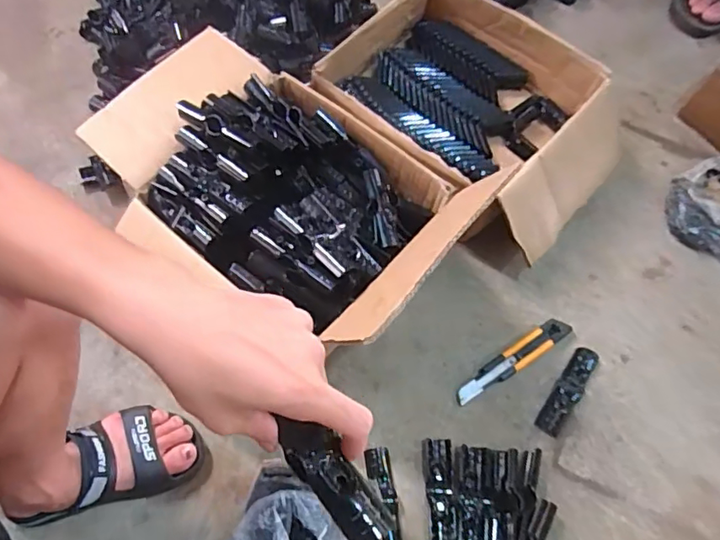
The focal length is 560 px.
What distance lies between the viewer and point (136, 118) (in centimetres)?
73.5

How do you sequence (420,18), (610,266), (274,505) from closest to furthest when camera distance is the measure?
(274,505)
(610,266)
(420,18)

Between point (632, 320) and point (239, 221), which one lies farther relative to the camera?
point (632, 320)

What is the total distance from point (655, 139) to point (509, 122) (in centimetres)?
27.8

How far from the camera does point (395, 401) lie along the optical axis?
0.753m

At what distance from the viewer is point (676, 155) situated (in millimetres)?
995

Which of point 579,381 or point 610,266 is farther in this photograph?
point 610,266

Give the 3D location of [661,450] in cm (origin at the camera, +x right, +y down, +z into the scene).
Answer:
(37.6, 23.4, 77.4)

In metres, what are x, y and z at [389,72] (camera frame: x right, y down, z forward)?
(0.039, -0.309, 0.913)

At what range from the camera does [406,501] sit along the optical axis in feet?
2.305

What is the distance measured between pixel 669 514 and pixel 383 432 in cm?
35.6

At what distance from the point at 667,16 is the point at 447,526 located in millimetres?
970

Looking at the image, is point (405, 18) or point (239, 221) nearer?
point (239, 221)

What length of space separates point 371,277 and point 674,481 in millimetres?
465

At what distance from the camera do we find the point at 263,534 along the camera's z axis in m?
0.564

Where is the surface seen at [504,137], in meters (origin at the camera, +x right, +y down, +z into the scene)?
(0.207, -0.196, 0.893)

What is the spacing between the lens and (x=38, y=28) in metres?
0.958

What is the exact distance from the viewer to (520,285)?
2.786 ft

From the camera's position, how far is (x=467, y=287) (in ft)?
2.723

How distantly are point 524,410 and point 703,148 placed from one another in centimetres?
53.5

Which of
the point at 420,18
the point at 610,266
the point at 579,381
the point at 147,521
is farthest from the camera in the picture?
the point at 420,18

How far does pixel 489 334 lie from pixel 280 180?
36.0 cm

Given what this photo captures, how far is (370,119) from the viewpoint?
2.648ft
